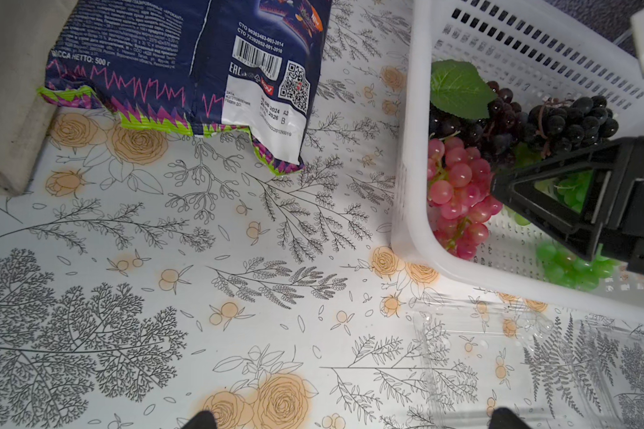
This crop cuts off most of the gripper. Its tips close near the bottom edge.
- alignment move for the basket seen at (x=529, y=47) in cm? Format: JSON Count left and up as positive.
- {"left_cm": -18.3, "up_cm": 12.6}
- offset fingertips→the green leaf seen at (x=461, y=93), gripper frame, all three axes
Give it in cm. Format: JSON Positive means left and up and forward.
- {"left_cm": -10.5, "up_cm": 8.7, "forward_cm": 24.8}
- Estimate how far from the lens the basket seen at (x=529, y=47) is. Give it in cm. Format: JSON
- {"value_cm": 30.3}
